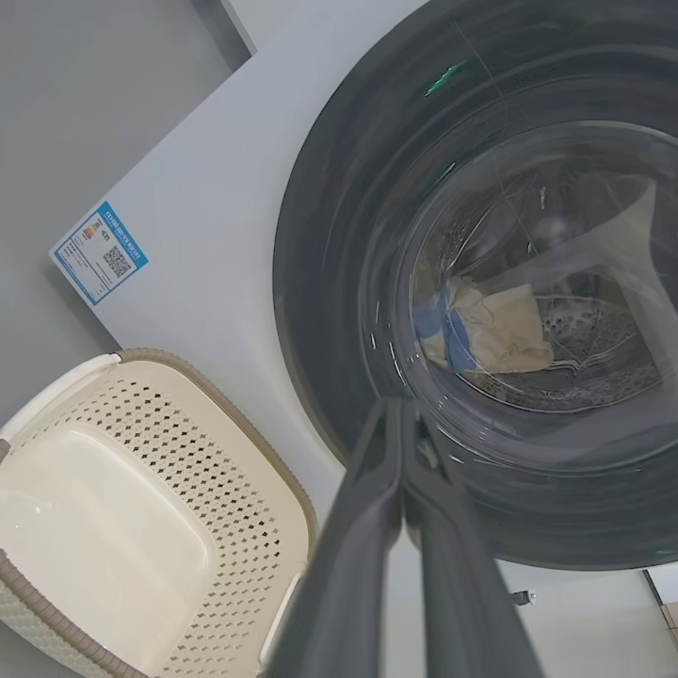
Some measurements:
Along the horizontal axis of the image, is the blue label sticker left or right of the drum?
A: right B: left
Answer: B
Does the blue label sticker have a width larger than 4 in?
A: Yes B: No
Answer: B
